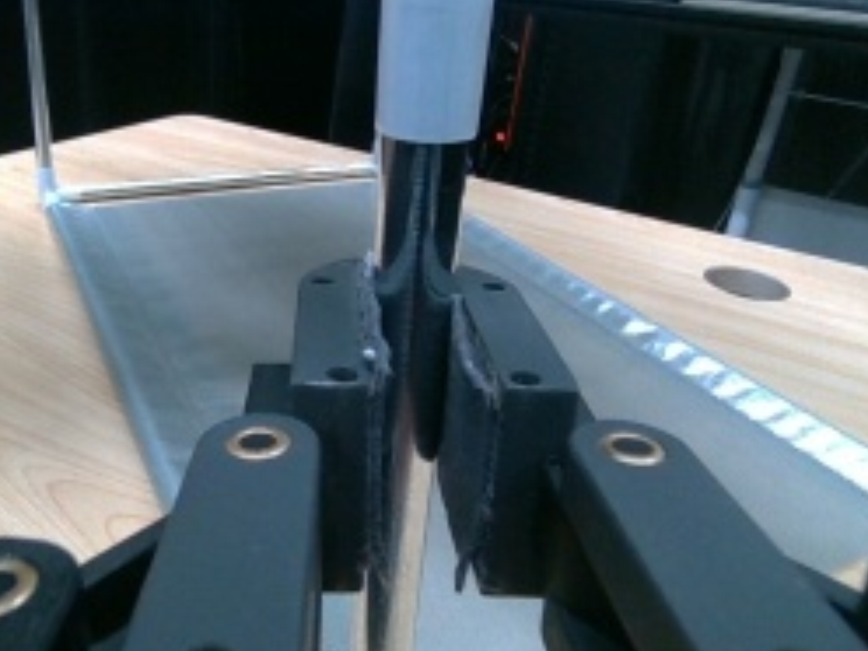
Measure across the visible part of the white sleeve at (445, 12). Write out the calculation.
Actual span ≈ 1.2 cm
Opposite edges: (384, 9), (492, 15)
Apparent span = √((492 − 384)² + (15 − 9)²) = 108 px
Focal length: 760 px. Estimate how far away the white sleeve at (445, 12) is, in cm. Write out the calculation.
Depth = focal length × actual span / apparent span = 760 × 1.2 / 108 = 8.4 cm
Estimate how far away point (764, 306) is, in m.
0.444
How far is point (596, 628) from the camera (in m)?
0.071
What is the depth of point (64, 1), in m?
1.378
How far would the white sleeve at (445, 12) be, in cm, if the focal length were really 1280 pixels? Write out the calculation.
Depth = focal length × actual span / apparent span = 1280 × 1.2 / 108 = 14.2 cm
